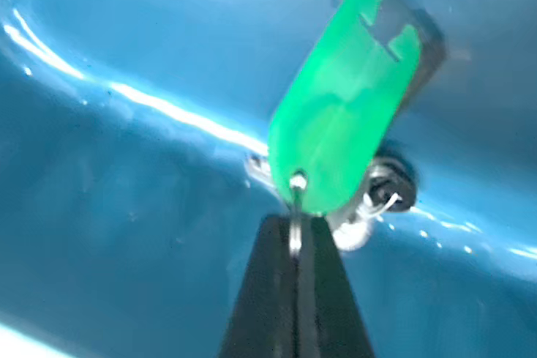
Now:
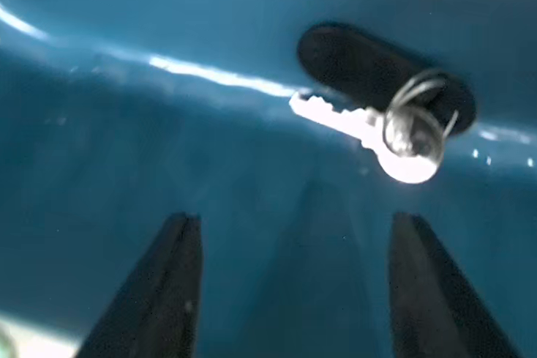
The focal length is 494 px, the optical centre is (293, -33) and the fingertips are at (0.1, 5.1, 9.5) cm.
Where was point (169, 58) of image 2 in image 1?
[173, 105]
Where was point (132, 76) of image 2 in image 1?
[138, 115]
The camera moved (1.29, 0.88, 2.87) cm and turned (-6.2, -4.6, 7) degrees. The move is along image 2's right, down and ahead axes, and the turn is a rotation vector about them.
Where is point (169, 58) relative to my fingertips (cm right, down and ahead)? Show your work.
Same point in image 1: (173, 105)
Lens distortion: small
Without the rotation = (173, 105) rotated by (6.2, 4.6, -7) degrees = (230, 58)
Parallax in x = 230 - 169 = 61 px
Pixels from centre = 230 - 293 = -63 px
Depth = (focal length * move right - pixels from centre * move ahead) / parallax = (494 * 1.29 - (-63) * 2.87) / 61 = (637.26 - (-180.81)) / 61 = 818.07 / 61 = 13.4 cm
Right of the camera ~ -3.4 cm
Down from the camera ~ 2.3 cm
From the fingertips = (right, down, depth) - fingertips = (-3.4, 2.3, 13.4) - (0.1, 5.1, 9.5) = (-3.5, -2.8, 3.9) cm
Between the fingers? no
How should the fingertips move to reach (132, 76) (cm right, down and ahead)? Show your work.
Same point in image 1: (138, 115)
Lens distortion: small
Without the rotation = (138, 115) rotated by (6.2, 4.6, -7) degrees = (199, 71)
Parallax in x = 199 - 132 = 67 px
Pixels from centre = 199 - 293 = -94 px
Depth = (focal length * move right - pixels from centre * move ahead) / parallax = (494 * 1.29 - (-94) * 2.87) / 67 = (637.26 - (-269.78)) / 67 = 907.04 / 67 = 13.5 cm
Right of the camera ~ -4.4 cm
Down from the camera ~ 2.8 cm
From the fingertips = (right, down, depth) - fingertips = (-4.4, 2.8, 13.5) - (0.1, 5.1, 9.5) = (-4.5, -2.3, 4.0) cm
Between the fingers? no
